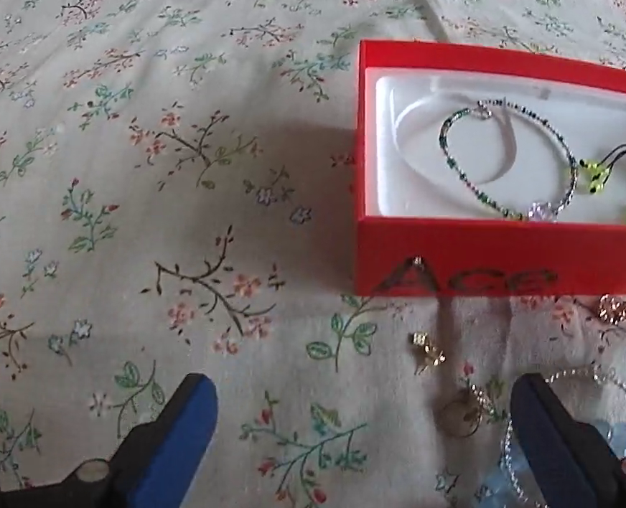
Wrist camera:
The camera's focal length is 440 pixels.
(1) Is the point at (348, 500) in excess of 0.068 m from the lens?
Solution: Yes
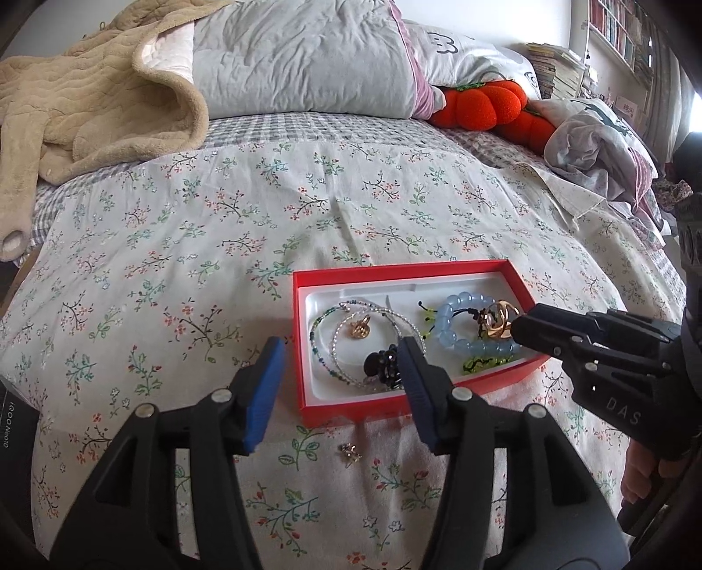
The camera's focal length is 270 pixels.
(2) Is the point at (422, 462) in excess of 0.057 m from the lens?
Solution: Yes
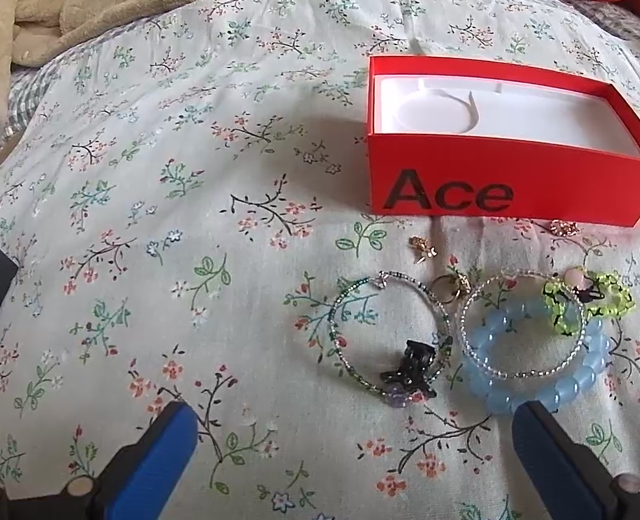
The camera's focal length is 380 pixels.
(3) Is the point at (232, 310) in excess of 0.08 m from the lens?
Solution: Yes
